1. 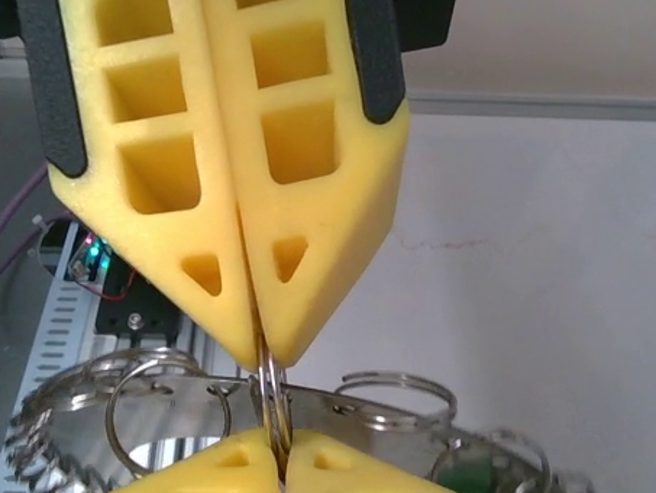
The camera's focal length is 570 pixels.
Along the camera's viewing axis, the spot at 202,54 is 74 mm out.
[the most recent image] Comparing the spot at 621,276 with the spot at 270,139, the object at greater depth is the spot at 621,276.
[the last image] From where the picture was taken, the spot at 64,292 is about 483 mm away.
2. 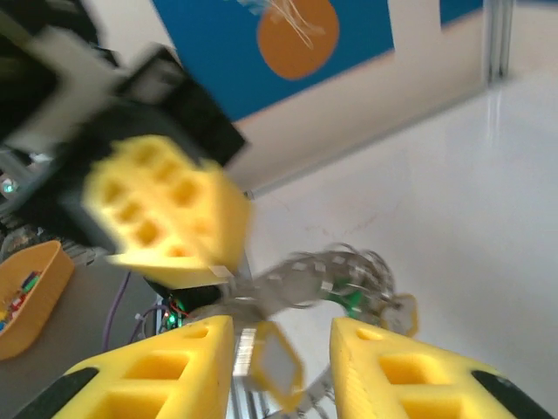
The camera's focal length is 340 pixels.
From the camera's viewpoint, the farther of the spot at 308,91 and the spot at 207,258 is the spot at 308,91.
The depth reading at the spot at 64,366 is 548 mm.
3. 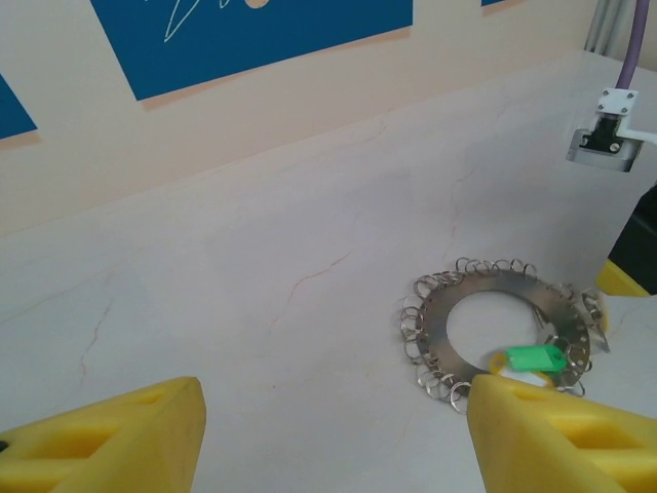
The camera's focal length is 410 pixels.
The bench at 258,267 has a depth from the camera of 454 mm.
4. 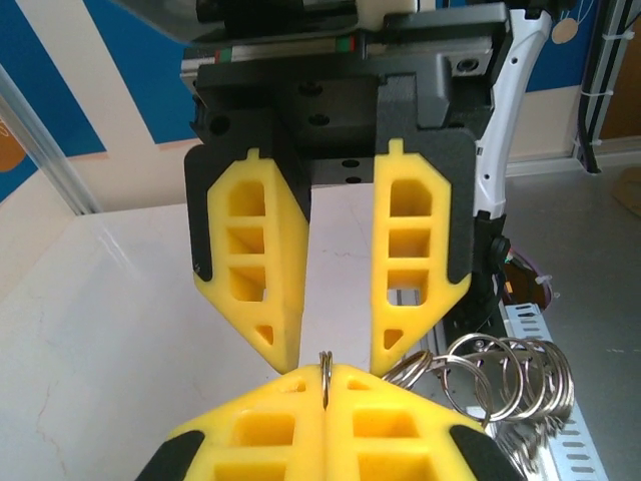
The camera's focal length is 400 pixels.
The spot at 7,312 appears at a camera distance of 679 mm.
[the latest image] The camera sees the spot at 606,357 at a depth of 431 mm.
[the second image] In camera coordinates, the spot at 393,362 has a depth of 72 mm.
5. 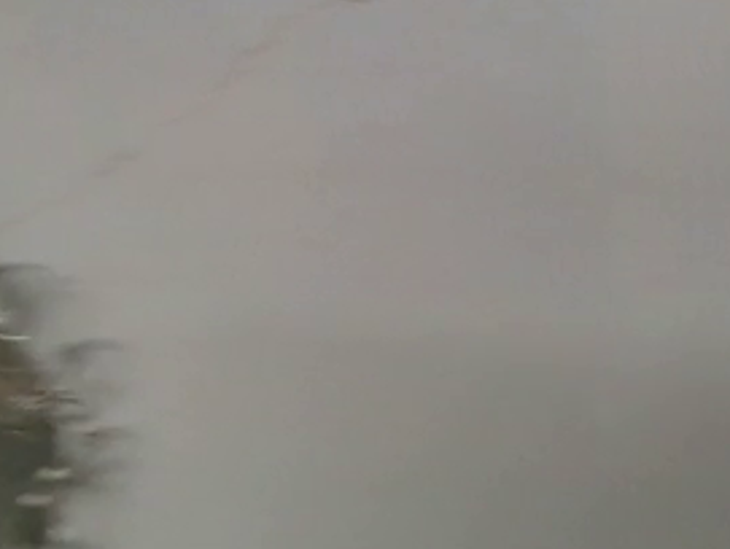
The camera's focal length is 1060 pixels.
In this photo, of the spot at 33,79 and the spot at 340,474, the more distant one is the spot at 33,79.
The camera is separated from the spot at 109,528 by 274 mm.
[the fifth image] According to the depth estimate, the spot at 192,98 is 362 mm from the camera.
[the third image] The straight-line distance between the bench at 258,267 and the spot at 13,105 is 357 mm.
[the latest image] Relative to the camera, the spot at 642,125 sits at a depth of 311 mm.
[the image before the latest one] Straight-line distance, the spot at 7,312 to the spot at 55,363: 195 mm.
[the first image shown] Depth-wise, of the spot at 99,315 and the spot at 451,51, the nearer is the spot at 99,315.
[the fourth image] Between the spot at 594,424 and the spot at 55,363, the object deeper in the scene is the spot at 55,363.
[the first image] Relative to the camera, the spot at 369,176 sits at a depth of 76 mm.
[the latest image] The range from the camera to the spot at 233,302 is 307 mm.
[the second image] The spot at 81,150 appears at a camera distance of 144 mm.
